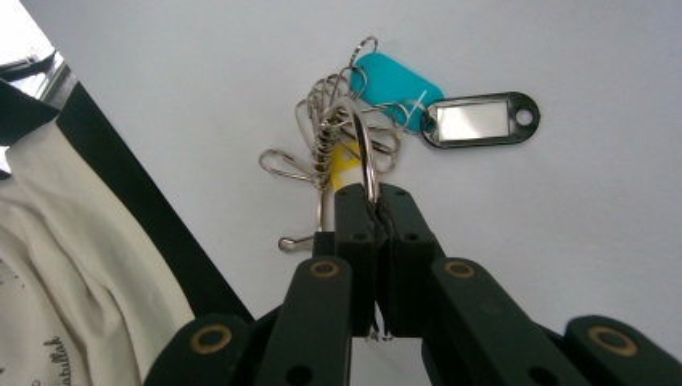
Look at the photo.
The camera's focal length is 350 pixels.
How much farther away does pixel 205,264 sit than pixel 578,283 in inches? 5.0
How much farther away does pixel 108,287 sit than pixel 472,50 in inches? 5.2
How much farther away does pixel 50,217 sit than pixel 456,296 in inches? 9.5
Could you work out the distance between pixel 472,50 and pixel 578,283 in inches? 4.3
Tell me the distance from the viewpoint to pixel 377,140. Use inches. 6.5
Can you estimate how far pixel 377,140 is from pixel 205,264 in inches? 7.1
